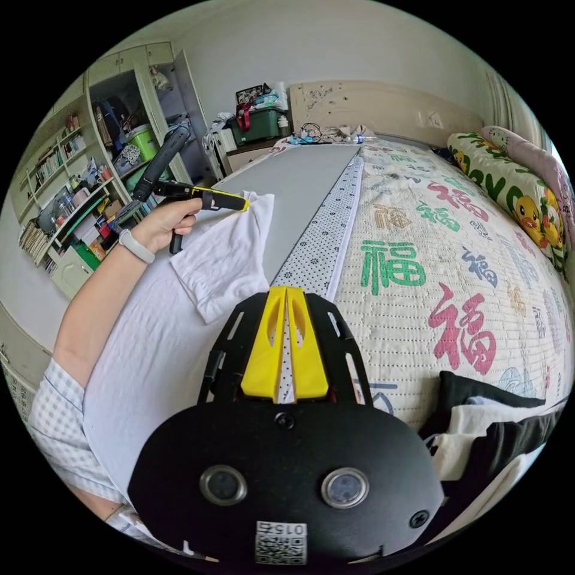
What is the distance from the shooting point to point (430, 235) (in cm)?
30.1

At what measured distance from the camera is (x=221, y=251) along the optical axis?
37.7cm

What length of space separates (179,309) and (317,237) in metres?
0.32

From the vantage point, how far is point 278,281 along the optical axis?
0.29 m

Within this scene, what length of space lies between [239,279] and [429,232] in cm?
45.1

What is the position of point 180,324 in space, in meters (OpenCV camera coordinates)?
(-0.193, 0.058, 0.276)

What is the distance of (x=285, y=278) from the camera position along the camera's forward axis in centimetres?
29.2

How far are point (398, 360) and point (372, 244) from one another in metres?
0.24

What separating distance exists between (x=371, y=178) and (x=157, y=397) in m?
0.90

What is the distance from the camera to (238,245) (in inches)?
14.76

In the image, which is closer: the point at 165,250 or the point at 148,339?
the point at 148,339

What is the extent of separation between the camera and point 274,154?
3.647 feet

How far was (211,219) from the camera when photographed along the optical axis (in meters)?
0.49

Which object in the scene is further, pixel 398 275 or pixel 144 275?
pixel 144 275

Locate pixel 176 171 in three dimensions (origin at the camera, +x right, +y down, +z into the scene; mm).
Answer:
(-1713, -1915, 1946)

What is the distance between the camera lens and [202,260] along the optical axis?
373mm

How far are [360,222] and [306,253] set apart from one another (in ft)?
0.57

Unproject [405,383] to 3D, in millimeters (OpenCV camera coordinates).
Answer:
(157, 117, 172)

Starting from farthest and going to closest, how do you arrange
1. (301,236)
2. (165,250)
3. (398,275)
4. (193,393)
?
1. (165,250)
2. (301,236)
3. (398,275)
4. (193,393)

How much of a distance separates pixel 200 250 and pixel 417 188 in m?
0.75

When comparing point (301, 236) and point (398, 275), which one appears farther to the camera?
point (301, 236)

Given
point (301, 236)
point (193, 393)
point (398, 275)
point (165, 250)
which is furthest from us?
point (165, 250)

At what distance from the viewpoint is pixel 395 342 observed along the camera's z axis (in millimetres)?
206
